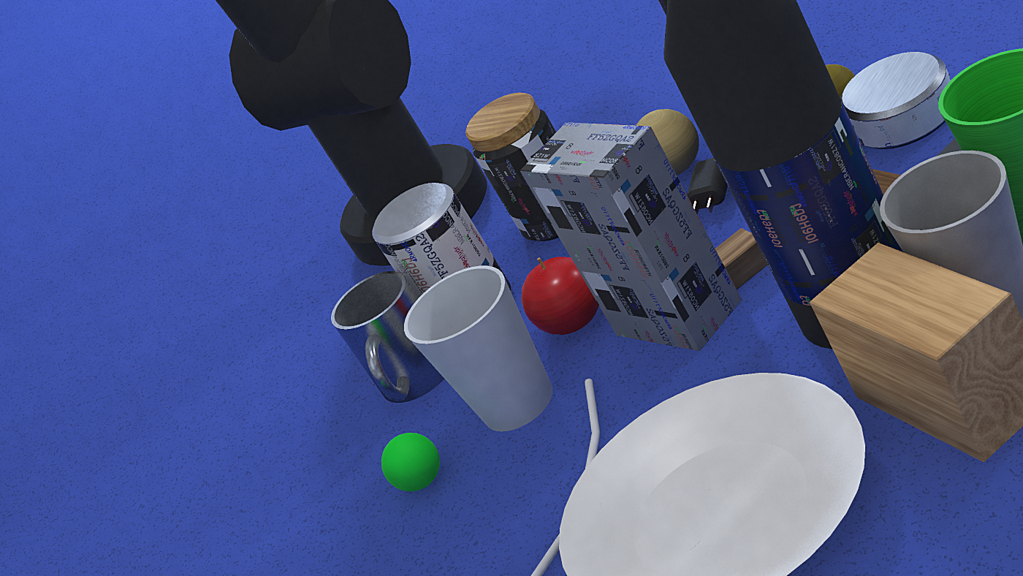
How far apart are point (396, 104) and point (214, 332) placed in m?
0.291

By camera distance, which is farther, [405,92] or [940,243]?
[405,92]

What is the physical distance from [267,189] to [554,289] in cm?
60.9

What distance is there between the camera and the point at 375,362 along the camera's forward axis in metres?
1.245

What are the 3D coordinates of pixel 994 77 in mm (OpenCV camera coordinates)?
(319, -139, 1080)

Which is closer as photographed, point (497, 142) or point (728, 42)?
point (728, 42)

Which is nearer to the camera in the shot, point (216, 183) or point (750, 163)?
point (750, 163)

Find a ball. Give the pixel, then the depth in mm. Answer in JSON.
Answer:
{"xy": [410, 462], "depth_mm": 1177}

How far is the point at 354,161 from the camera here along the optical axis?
4.775 feet

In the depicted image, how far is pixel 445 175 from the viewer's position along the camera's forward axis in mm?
1498

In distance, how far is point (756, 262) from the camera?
120.7cm

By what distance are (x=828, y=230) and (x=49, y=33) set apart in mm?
1909

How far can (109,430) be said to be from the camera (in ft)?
4.943

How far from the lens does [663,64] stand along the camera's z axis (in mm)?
1541

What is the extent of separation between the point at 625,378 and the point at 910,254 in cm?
25.6

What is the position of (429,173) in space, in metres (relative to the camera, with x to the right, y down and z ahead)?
(-0.075, -0.104, 1.484)

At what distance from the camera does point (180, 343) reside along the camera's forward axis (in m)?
1.573

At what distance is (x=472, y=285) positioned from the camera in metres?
1.212

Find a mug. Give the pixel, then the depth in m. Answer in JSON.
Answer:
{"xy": [385, 336], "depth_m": 1.268}
